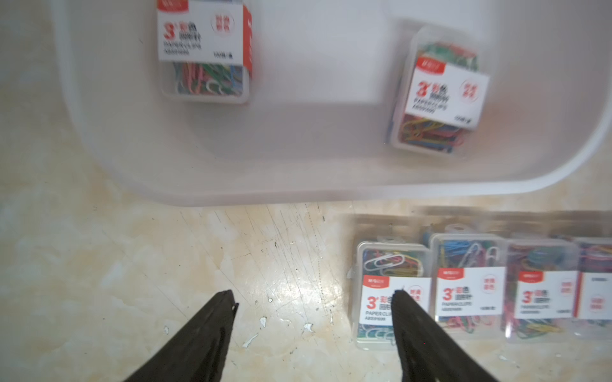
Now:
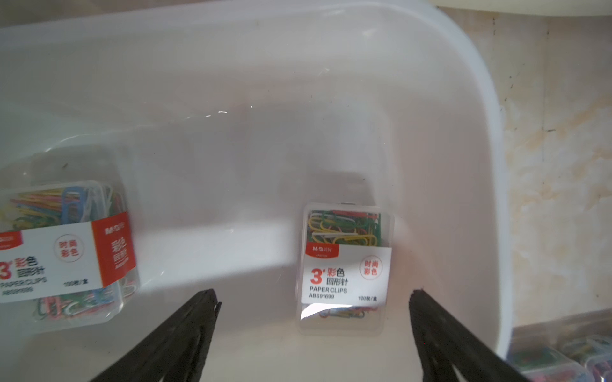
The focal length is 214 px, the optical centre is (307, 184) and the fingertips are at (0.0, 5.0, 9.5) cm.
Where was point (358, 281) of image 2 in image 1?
[456, 101]
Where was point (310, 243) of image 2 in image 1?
[421, 57]
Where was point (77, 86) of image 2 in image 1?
out of view
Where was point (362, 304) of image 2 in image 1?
[456, 124]
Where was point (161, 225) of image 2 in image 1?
[279, 37]
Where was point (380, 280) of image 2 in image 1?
[475, 104]
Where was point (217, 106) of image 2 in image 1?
out of view
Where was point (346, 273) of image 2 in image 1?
[447, 91]
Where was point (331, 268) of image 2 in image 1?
[436, 84]
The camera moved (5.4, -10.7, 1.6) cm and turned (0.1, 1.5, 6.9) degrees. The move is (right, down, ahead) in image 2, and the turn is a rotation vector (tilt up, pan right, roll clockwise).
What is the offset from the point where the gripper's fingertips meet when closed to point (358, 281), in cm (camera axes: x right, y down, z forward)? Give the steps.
Match in image 1: (456, 101)
Lens distortion: small
Corrected for the turn = (456, 101) rotated by (-0.1, -1.5, -6.9) degrees = (437, 86)
Shift in y = 86 - 281 = -195 px
Pixels from centre = 86 - 184 = -98 px
Depth = (focal length * move down - pixels from centre * move ahead) / shift = (214 * (-10.7) - (-98) * 1.6) / (-195) = (-2289.8 - (-156.8)) / (-195) = -2133 / (-195) = 10.9 cm
Right of the camera ≈ 2.6 cm
Down from the camera ≈ 4.6 cm
From the fingertips = (right, down, depth) - fingertips = (2.6, 4.6, 10.9) - (0.0, 5.0, 9.5) = (2.6, -0.4, 1.4) cm
Is that point where the fingertips would close? maybe
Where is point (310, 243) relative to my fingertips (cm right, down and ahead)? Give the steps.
Match in image 1: (421, 57)
Lens distortion: small
Corrected for the turn = (421, 57) rotated by (-0.1, -1.5, -6.9) degrees = (398, 47)
Shift in y = 47 - 243 = -196 px
Pixels from centre = 47 - 184 = -137 px
Depth = (focal length * move down - pixels from centre * move ahead) / shift = (214 * (-10.7) - (-137) * 1.6) / (-196) = (-2289.8 - (-219.2)) / (-196) = -2070.6 / (-196) = 10.6 cm
Right of the camera ≈ 0.1 cm
Down from the camera ≈ 2.7 cm
From the fingertips = (right, down, depth) - fingertips = (0.1, 2.7, 10.6) - (0.0, 5.0, 9.5) = (0.1, -2.3, 1.1) cm
Is that point where the fingertips would close? no
